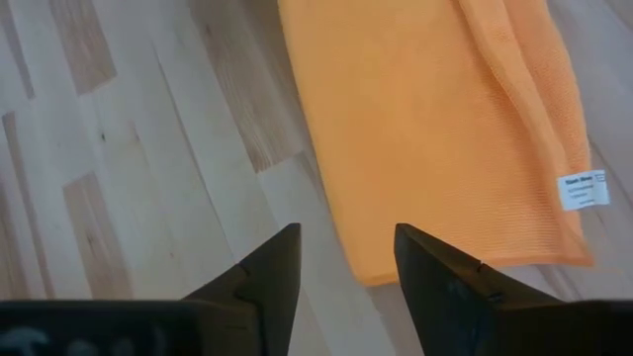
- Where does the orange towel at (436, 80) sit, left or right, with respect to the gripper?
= right
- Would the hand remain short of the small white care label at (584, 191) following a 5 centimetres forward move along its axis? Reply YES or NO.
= YES.
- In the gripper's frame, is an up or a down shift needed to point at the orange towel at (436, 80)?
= up
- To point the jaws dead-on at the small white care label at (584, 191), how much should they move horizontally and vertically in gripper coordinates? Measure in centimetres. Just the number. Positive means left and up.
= [-16.3, -2.4]
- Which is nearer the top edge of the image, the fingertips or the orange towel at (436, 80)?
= The orange towel at (436, 80).
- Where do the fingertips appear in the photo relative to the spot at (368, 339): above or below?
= Above.
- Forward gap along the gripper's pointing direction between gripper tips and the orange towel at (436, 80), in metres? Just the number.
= 0.150
